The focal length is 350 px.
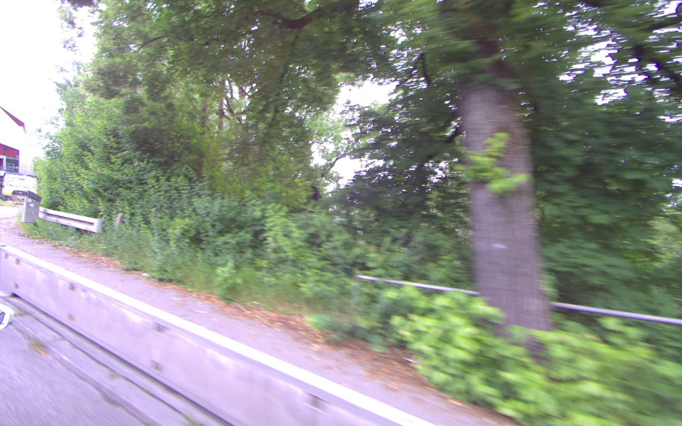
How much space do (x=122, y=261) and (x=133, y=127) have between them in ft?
10.7

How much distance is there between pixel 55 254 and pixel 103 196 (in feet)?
6.12

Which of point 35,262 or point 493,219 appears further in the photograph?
point 35,262

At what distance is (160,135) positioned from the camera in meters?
9.34

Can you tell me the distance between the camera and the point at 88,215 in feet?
28.3

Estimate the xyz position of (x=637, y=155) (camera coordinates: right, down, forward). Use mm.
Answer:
(3056, -669, 3630)

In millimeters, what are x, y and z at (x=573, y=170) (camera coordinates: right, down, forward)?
(2640, -570, 4003)

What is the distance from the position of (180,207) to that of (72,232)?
11.7 ft

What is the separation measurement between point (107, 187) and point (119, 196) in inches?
15.3

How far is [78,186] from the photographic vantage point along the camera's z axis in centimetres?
941

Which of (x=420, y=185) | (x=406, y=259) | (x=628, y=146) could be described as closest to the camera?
(x=628, y=146)

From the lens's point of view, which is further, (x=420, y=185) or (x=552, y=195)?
(x=420, y=185)

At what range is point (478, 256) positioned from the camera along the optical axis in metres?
3.34

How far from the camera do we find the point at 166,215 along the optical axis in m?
7.48

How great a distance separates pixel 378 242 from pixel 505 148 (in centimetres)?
296

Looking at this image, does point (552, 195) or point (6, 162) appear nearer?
point (552, 195)

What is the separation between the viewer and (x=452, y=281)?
5.22m

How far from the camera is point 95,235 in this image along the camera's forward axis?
8.18 m

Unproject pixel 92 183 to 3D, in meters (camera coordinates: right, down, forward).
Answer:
(-6.32, -0.94, 8.86)

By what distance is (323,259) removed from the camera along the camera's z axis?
5.44 m

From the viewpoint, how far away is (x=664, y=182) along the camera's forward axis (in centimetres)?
351

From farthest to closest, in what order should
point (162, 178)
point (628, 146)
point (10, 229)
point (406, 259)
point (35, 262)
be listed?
point (10, 229)
point (162, 178)
point (35, 262)
point (406, 259)
point (628, 146)

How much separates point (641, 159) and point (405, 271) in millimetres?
2790
